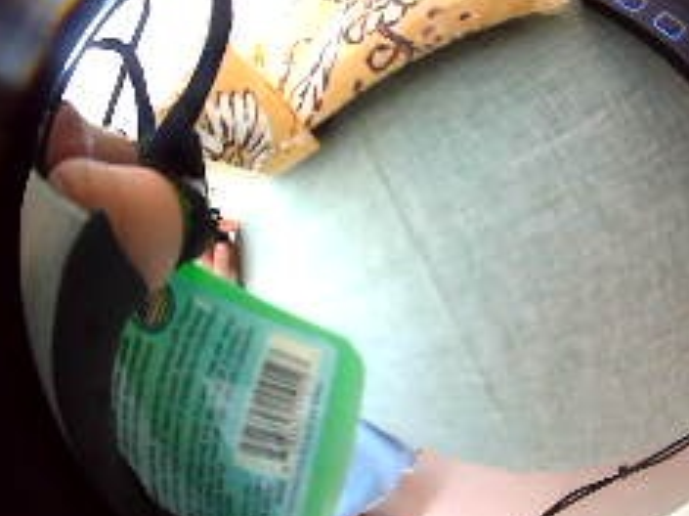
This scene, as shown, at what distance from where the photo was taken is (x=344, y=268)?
0.173 meters

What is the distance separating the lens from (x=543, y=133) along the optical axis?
0.058 metres

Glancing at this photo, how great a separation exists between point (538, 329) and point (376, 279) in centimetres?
10.1

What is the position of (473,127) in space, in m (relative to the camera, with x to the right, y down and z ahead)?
(0.059, -0.061, 0.081)

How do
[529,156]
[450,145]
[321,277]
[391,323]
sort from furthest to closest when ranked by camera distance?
[321,277]
[391,323]
[450,145]
[529,156]

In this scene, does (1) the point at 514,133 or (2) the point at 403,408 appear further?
(2) the point at 403,408

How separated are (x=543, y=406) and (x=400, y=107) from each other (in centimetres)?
18.6

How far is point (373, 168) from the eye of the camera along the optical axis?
0.132 metres

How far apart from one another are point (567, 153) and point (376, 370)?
188mm

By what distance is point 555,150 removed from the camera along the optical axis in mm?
57

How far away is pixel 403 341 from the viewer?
0.142 meters

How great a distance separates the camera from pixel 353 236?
0.159 m

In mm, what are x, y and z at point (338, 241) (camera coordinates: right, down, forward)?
(-5, -12, 173)

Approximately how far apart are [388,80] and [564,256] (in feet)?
0.443

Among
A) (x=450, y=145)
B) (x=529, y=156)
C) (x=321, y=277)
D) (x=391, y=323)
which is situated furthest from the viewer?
(x=321, y=277)

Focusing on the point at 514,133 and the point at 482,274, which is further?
the point at 482,274

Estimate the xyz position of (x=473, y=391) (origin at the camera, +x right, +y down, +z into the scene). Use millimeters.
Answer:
(73, 82, 106)

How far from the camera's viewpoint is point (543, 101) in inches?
2.10

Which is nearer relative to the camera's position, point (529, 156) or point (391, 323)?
point (529, 156)

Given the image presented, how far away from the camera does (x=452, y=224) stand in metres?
0.101

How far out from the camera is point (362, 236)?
152 mm

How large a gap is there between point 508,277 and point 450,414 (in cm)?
10.7

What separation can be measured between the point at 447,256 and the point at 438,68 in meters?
0.102
